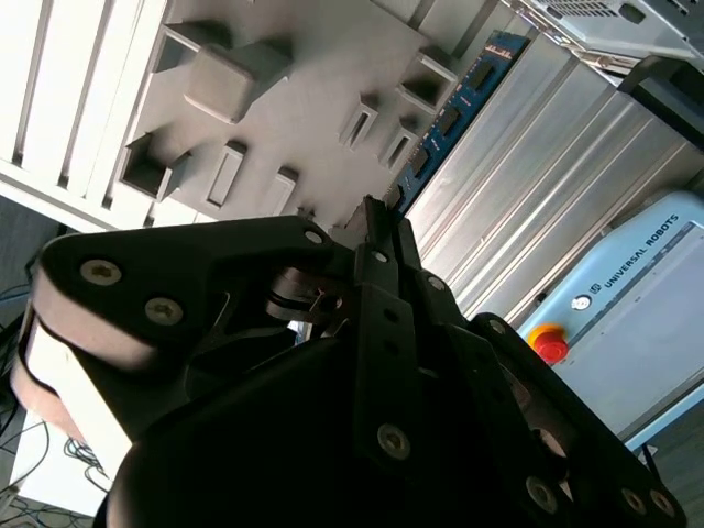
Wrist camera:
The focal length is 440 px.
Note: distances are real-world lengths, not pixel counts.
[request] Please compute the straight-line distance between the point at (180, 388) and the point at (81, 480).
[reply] 2217 mm
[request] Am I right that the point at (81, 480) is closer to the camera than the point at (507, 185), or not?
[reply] nope
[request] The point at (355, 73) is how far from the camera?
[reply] 329 mm
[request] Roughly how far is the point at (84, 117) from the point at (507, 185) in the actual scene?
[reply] 361 mm
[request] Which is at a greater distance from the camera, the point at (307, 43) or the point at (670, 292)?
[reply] the point at (670, 292)
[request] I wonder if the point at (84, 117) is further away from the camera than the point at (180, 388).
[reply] yep
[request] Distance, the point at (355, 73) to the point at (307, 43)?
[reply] 41 mm
